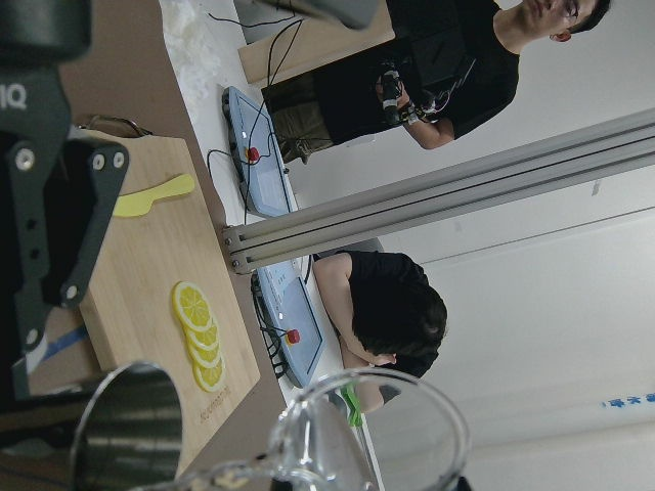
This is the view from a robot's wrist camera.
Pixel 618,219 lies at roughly 231.4 centimeters from the camera.
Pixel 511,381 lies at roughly 258.6 centimeters from the camera.
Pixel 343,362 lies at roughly 140.2 centimeters from the camera.
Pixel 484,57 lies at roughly 149.5 centimeters from the camera.
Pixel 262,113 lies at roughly 119.3 centimeters from the camera.
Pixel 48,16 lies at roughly 9.8 centimeters from the camera.
